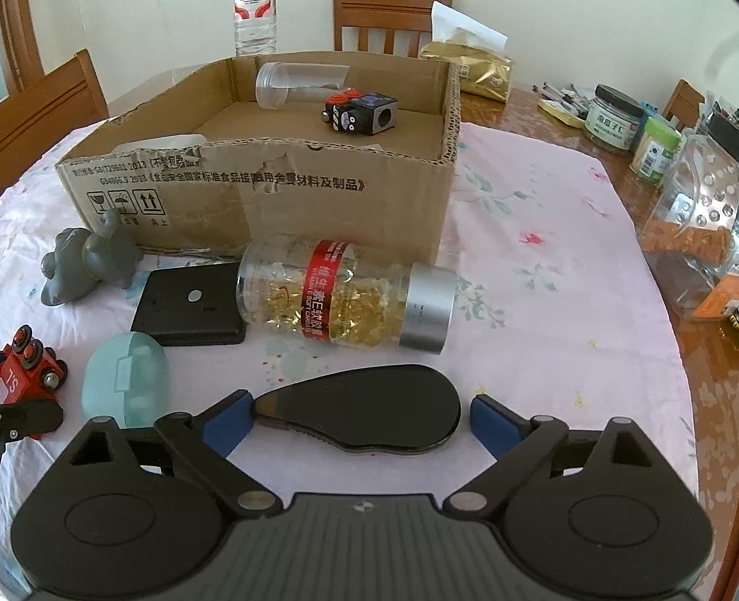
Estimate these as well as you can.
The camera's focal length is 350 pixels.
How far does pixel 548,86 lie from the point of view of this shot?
0.488 m
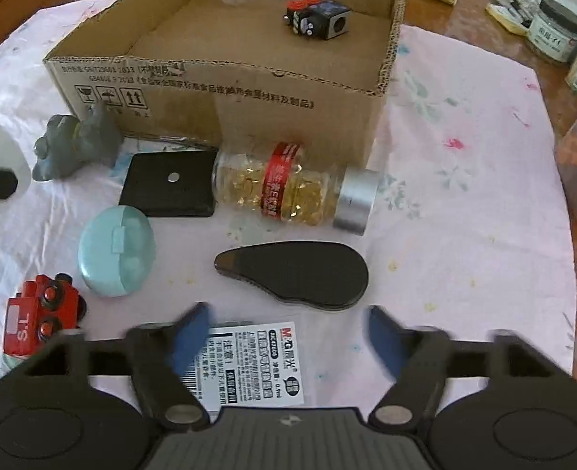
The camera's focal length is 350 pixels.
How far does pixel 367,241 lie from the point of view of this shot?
0.218 m
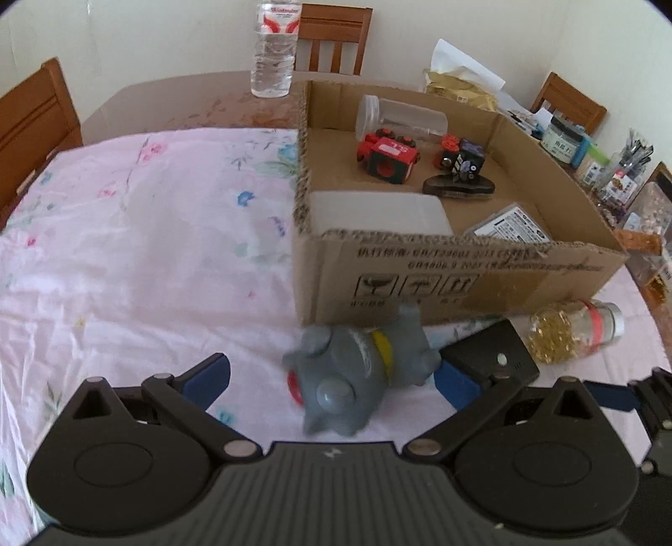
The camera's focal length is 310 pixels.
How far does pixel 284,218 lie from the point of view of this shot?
0.240 m
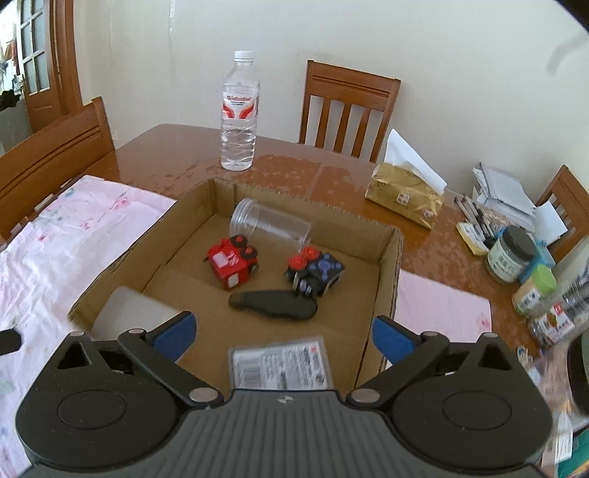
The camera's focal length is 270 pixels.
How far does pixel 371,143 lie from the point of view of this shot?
1.083 m
